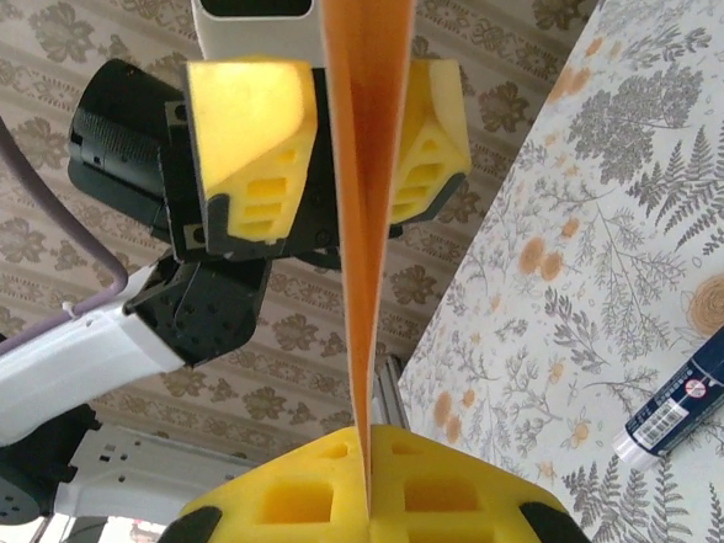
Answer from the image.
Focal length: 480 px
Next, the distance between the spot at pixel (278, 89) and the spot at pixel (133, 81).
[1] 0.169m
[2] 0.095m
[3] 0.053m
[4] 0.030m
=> 1
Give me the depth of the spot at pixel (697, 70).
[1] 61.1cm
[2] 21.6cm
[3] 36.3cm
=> 3
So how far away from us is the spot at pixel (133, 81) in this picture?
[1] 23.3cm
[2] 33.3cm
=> 1
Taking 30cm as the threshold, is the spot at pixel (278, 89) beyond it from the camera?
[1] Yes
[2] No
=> 2
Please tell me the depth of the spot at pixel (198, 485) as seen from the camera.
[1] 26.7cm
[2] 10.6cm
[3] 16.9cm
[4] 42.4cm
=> 4
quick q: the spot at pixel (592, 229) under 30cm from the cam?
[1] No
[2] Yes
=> 1
